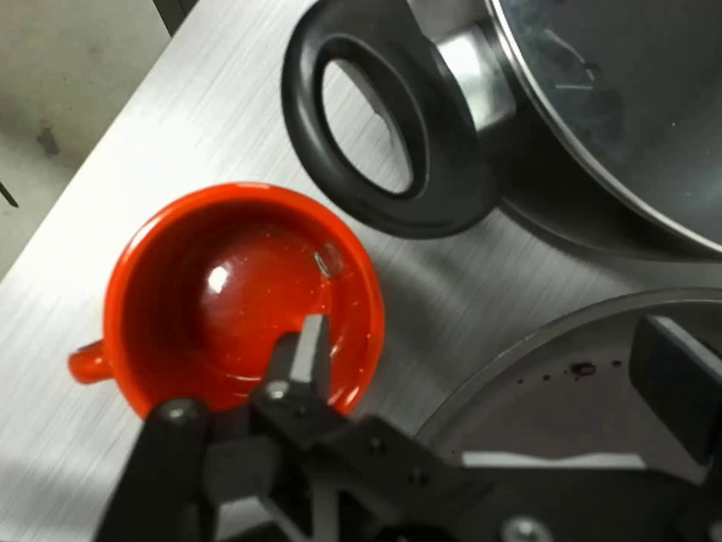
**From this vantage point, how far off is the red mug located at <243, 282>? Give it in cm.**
I'd say 25.7 centimeters.

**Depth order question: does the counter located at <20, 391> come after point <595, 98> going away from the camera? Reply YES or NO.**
NO

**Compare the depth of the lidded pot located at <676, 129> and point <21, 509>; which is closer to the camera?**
Point <21, 509> is closer.

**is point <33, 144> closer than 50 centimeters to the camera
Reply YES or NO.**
NO

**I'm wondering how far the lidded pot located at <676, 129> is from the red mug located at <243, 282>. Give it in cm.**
Approximately 24.0 centimeters.

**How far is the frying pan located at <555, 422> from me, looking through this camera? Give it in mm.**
Its depth is about 280 millimeters.

